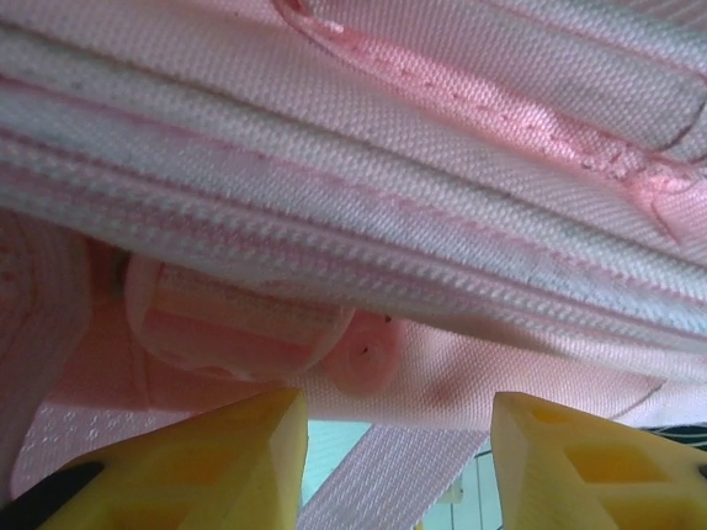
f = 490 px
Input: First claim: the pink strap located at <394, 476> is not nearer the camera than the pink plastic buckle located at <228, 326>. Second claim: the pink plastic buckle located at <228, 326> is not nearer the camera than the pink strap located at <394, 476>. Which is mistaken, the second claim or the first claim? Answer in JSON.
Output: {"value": "the second claim"}
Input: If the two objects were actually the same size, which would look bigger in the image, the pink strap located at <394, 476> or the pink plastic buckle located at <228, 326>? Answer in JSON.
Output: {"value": "the pink plastic buckle"}
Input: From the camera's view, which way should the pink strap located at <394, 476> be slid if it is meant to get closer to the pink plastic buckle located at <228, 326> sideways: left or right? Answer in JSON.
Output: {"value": "left"}
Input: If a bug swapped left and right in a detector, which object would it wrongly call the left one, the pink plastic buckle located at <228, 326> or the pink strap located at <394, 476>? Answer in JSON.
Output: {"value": "the pink strap"}
